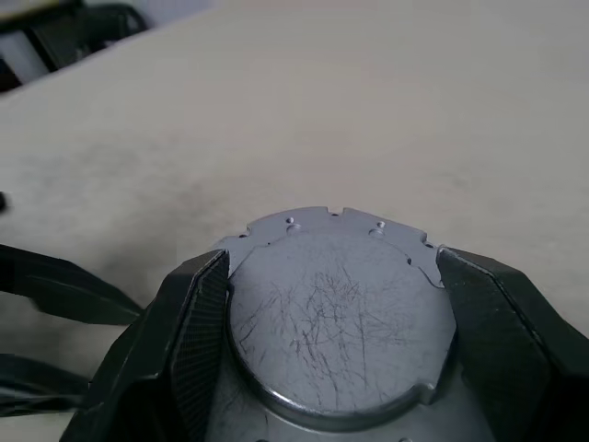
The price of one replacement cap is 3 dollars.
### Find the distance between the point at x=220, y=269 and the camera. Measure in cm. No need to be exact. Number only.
9

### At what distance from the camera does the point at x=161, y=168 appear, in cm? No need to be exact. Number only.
26

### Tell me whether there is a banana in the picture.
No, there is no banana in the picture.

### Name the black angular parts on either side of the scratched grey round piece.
Gripper fingers

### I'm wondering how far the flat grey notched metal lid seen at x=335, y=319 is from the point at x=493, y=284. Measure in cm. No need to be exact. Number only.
4

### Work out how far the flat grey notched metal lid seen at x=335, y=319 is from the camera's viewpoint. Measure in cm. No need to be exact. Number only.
9

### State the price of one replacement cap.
One replacement cap costs 3 dollars.

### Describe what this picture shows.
A scratched grey disc-shaped piece with a notched rim sits between dark gripper fingers, with a blurry pale surface behind it.

